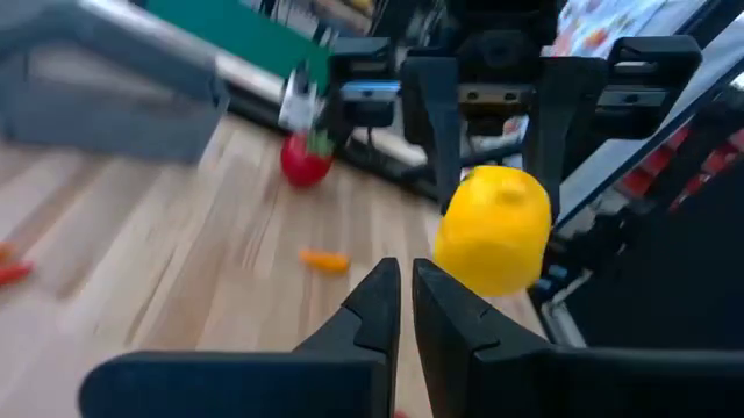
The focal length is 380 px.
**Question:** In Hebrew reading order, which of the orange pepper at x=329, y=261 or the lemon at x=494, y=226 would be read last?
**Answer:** the orange pepper

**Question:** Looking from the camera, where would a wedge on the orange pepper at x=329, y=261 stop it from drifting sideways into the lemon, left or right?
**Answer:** right

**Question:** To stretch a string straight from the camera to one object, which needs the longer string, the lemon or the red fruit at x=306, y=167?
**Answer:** the red fruit

